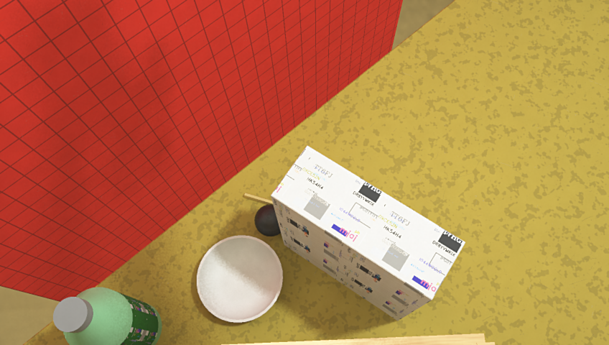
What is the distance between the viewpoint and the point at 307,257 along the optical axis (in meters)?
0.626

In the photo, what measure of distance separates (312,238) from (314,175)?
0.248 ft

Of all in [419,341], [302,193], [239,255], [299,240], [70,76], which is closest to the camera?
[419,341]

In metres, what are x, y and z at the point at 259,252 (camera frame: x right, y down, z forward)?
(-0.055, 0.098, 0.639)

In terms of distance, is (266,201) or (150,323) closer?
(150,323)

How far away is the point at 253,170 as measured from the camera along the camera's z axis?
0.689 meters

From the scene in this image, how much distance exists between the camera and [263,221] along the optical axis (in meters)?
0.625

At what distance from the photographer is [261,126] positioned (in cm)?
139.2

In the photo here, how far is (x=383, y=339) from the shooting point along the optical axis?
211 millimetres

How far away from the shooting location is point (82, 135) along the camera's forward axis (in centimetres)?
90.7

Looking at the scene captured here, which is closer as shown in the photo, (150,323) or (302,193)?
(302,193)

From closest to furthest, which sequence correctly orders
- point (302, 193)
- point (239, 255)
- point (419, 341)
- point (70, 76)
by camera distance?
point (419, 341) → point (302, 193) → point (239, 255) → point (70, 76)

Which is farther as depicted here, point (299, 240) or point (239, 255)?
point (239, 255)

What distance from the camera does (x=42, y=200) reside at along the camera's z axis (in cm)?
96.2

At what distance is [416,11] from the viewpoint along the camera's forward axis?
1766 mm

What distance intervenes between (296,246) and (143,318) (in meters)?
0.184

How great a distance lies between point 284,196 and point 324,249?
0.090m

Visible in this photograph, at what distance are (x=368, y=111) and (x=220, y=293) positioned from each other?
309 millimetres

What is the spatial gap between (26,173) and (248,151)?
0.659m

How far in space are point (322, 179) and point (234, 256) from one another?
224 millimetres

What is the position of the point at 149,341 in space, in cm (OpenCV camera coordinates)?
(-17.5, 18.9, 58.6)

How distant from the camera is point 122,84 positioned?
2.887ft

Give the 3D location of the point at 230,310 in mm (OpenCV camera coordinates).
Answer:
(-87, 163, 616)
